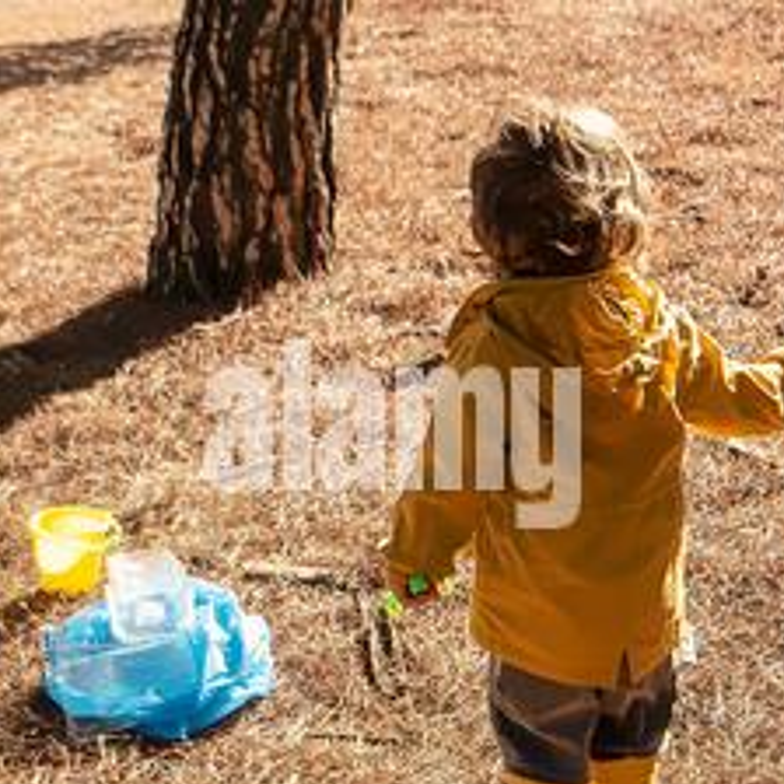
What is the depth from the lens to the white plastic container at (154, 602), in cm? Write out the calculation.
Opposite edges: (150, 549), (149, 640)
Real size parallel to the image plane: about 23.7 cm
Apparent size = sqrt((150 - 149)^2 + (640 - 549)^2) = 91 px
Focal length: about 1680 px
Distance from the camera = focal length * real size / apparent size = 1680 * 23.7 / 91 = 437.5 cm
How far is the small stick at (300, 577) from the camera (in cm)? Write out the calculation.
Opposite edges: (241, 567), (359, 582)
Real size parallel to the image plane: about 34.3 cm
Apparent size = sqrt((359 - 241)^2 + (582 - 567)^2) = 119 px
Distance from the camera = focal length * real size / apparent size = 1680 * 34.3 / 119 = 484.2 cm
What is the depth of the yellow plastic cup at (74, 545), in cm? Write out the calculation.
Opposite edges: (29, 537), (120, 537)
Real size parallel to the image plane: about 26.1 cm
Apparent size = 120 - 29 = 91 px
Distance from the camera = focal length * real size / apparent size = 1680 * 26.1 / 91 = 481.8 cm
